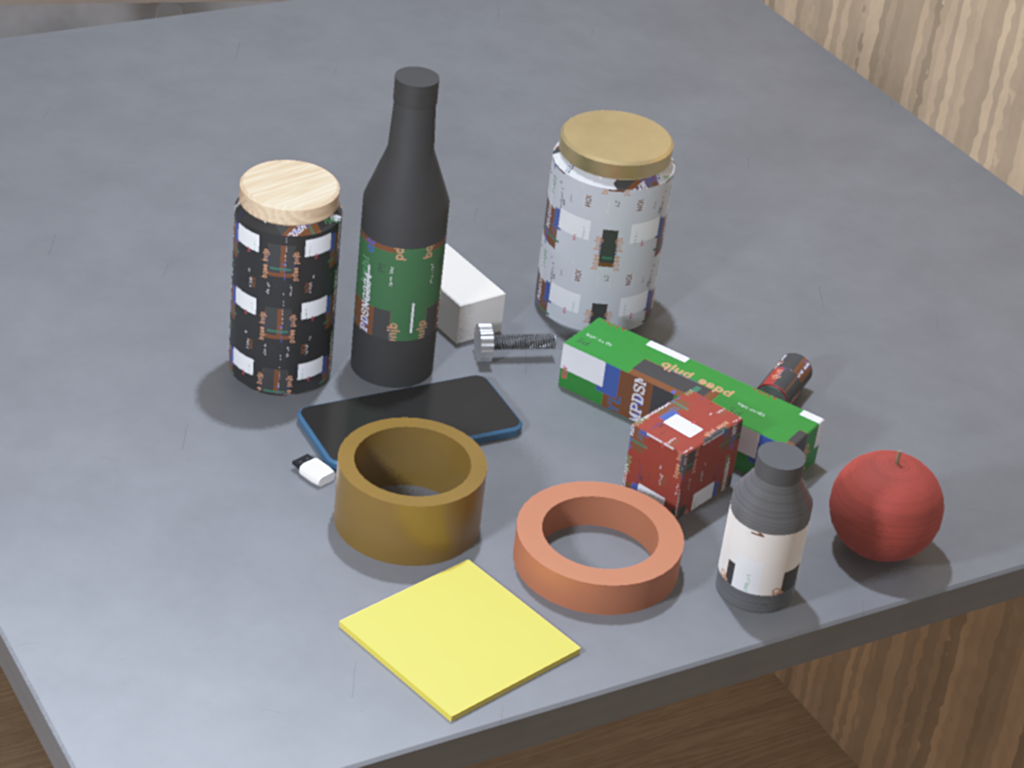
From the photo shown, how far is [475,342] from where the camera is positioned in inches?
65.65

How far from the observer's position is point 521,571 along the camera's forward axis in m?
1.461

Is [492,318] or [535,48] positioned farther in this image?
[535,48]

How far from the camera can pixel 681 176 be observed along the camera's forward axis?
1932 mm

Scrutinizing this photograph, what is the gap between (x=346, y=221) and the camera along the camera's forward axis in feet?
5.948

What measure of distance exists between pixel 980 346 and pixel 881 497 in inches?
12.67

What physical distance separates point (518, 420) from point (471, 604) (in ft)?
0.663

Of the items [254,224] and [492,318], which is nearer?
[254,224]

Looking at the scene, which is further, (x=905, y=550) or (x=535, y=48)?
(x=535, y=48)

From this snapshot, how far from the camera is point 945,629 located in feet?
7.173

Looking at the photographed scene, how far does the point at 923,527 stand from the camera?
1.480 meters

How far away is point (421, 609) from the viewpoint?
142.0 cm

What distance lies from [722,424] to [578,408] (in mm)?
137

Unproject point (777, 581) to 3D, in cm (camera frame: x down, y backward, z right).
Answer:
(12.5, -144.5, 16.8)

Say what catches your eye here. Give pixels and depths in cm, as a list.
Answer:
- box [683,452]: 149.8 cm
- bolt [506,342]: 166.0 cm

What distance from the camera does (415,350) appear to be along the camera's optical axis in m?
1.614

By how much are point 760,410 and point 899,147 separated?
520 millimetres

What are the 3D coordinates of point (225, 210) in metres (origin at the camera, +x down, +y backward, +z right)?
(-0.137, -1.808, -0.226)
